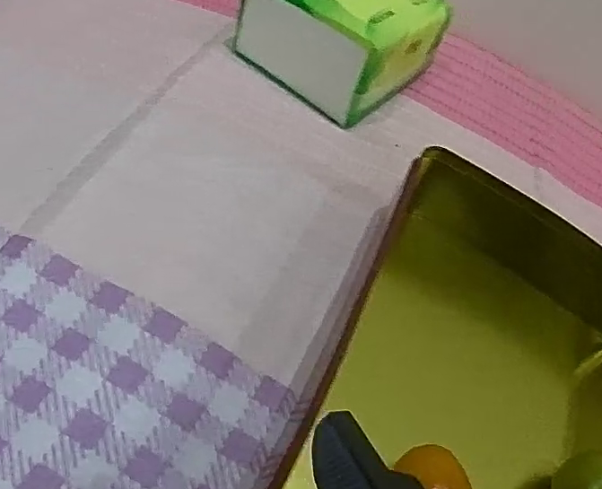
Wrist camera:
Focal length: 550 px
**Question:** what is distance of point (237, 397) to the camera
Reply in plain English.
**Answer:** 20.9 cm from the camera.

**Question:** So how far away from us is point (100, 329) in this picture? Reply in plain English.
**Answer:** The camera is 20.7 cm from point (100, 329).

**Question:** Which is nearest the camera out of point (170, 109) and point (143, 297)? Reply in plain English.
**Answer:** Pretty sure it's point (143, 297).

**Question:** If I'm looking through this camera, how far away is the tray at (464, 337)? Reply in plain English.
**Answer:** Approximately 26.4 cm.

